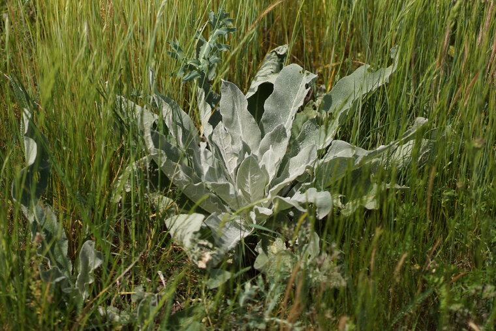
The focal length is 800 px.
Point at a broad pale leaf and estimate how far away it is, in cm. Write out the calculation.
Position in the image: (238, 115)
Endpoints: (222, 80), (254, 151)
Span in pixels = √((254 - 222)² + (151 - 80)²) = 78 px
Actual span ≈ 15.0 cm
Depth = focal length × actual span / span in pixels = 800 × 15.0 / 78 = 153.8 cm
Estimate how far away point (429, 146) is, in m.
1.447
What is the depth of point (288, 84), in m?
1.571
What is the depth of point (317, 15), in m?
1.892
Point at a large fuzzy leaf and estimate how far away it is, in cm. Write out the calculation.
Position in the image: (34, 203)
Endpoints: (23, 109), (65, 276)
Span in pixels = √((65 - 23)² + (276 - 109)²) = 172 px
Actual span ≈ 27.7 cm
Depth = focal length × actual span / span in pixels = 800 × 27.7 / 172 = 128.8 cm
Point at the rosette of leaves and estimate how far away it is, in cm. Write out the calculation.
Position in the image: (261, 154)
Endpoints: (170, 177), (425, 120)
Span in pixels = √((425 - 170)² + (177 - 120)²) = 261 px
Actual span ≈ 48.7 cm
Depth = focal length × actual span / span in pixels = 800 × 48.7 / 261 = 149.3 cm
